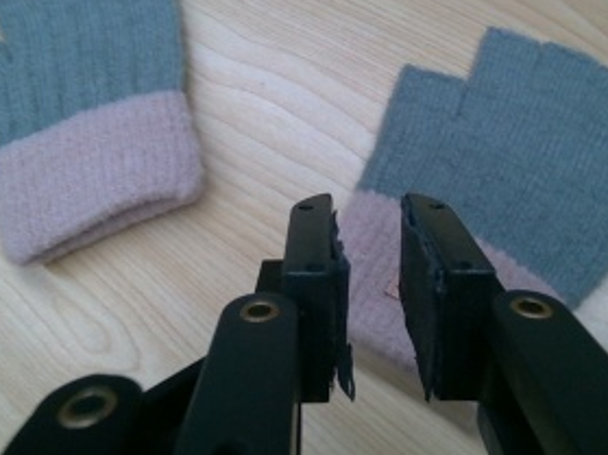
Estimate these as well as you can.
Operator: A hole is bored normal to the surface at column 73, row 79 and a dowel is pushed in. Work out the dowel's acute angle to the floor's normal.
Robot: 3 degrees
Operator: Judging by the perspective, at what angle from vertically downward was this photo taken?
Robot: 18 degrees
